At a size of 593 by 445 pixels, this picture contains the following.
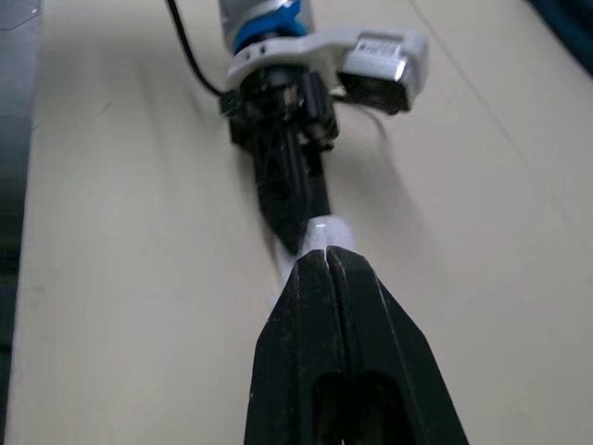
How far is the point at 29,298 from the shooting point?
17.3 centimetres

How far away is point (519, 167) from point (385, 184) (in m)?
0.142

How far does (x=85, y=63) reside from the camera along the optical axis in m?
0.257

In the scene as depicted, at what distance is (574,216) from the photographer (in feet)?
0.989

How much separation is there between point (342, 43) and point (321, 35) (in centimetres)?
1.3

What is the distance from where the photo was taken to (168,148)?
0.769 feet

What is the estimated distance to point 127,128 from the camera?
236 millimetres

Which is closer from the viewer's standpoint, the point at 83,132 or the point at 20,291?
the point at 20,291

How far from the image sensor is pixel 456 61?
15.00 inches

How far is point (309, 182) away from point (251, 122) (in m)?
0.049

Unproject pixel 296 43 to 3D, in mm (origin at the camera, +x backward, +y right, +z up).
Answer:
(-205, -1, 103)

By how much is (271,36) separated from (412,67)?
85 millimetres

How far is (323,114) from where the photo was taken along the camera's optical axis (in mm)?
200

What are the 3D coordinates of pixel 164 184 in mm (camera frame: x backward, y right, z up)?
(-221, -82, 24)

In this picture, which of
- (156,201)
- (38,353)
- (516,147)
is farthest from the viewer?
(516,147)

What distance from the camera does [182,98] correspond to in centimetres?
25.8

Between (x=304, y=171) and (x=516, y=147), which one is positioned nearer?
(x=304, y=171)

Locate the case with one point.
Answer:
(326,233)
